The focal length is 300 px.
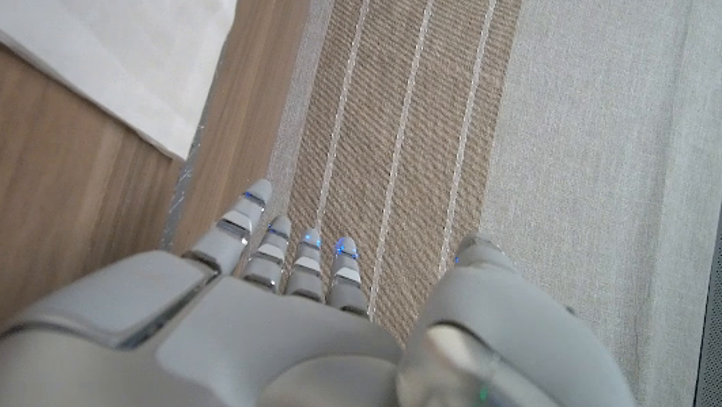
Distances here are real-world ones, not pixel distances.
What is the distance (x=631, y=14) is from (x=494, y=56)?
28.3 cm

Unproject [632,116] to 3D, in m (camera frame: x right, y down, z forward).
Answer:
(0.493, -0.144, 0.591)

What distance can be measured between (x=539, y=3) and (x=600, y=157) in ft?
0.915

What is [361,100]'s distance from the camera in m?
0.525

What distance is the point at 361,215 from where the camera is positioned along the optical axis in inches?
19.72

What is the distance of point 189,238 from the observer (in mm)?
250

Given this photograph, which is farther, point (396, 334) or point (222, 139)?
point (396, 334)

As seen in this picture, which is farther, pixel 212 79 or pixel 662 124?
pixel 662 124

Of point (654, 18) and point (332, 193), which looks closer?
point (332, 193)

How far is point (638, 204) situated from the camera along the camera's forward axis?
57.3cm

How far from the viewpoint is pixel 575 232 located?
0.550m

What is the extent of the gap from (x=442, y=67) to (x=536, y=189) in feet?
0.840

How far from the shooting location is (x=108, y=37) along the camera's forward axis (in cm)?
12.7

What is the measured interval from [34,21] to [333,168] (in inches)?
16.21

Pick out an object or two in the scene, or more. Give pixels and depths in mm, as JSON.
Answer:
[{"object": "cheesecloth", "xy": [121, 37], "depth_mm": 134}]

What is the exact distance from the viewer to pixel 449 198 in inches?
20.64

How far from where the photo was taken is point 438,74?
0.548m

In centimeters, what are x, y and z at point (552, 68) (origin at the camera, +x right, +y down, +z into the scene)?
(34.1, -22.1, 57.9)
